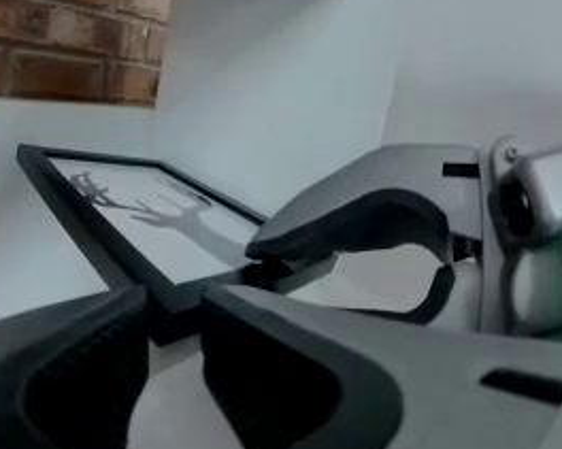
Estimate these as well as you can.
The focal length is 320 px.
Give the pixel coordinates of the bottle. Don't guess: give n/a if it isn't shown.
n/a
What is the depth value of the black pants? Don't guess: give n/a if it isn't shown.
n/a
distance from camera to the spot at pixel (30,67)?
Around 0.271 metres.
please estimate depth for the brick back wall
Don't guess: give n/a if it isn't shown.
Maybe 0.241 metres.
